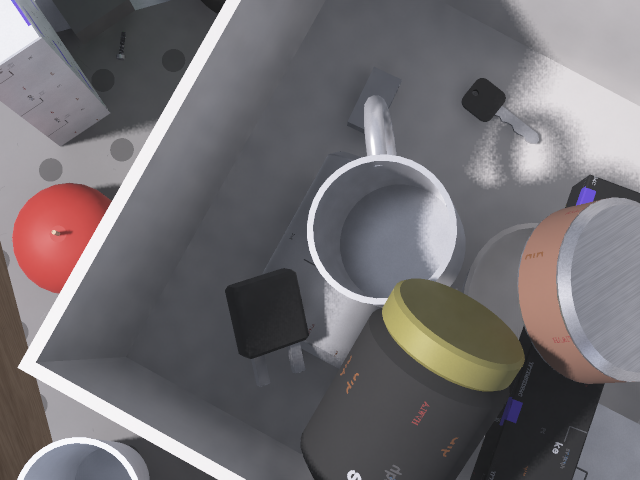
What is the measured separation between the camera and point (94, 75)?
2.307 feet

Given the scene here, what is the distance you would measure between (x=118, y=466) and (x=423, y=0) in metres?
0.34

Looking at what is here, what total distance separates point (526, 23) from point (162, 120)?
278mm

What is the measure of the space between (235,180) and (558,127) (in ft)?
0.67

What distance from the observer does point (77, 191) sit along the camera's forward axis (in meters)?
0.65

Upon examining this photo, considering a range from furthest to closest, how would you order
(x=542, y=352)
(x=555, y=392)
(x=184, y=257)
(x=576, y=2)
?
(x=184, y=257) → (x=576, y=2) → (x=555, y=392) → (x=542, y=352)

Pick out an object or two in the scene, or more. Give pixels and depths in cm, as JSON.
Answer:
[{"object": "can", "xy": [585, 291], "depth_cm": 49.4}, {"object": "plug", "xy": [268, 319], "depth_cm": 58.6}]

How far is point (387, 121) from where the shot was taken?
1.907 feet

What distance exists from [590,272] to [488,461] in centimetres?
11.5

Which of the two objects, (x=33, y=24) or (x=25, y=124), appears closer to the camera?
(x=33, y=24)

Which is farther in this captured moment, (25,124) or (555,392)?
(25,124)

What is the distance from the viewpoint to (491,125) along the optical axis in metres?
0.70

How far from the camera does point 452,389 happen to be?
1.537ft

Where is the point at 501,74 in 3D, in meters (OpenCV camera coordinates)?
(0.114, -0.104, 0.700)

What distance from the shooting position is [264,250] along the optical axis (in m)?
0.69

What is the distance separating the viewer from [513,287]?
0.66 metres

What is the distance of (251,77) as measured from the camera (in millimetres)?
599

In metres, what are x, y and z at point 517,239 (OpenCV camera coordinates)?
(0.114, 0.000, 0.648)
